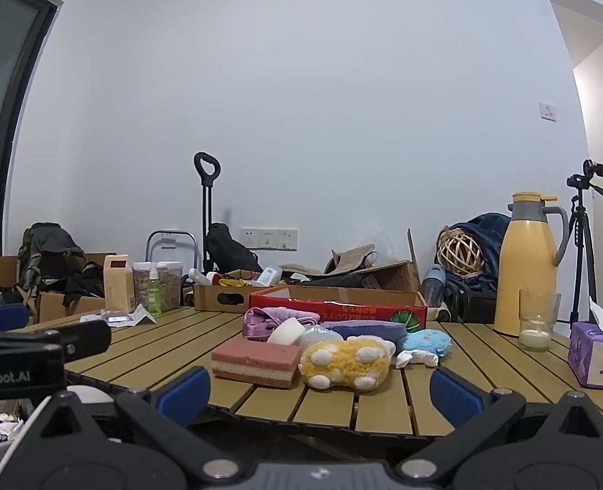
the point at (312,176) range from camera (centimeters)	140.4
sensor-to-point at (551,242) distance (centimeters)	56.3
the point at (339,230) z distance from camera (centimeters)	137.4
